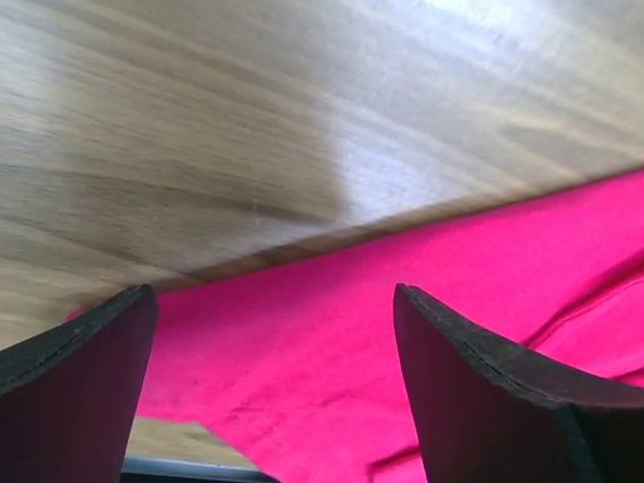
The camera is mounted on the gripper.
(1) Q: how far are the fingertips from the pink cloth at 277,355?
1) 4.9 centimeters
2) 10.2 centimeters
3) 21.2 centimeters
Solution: 1
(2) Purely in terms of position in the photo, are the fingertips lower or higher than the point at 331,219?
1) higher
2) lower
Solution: 2
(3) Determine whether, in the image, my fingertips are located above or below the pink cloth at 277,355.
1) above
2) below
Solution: 1
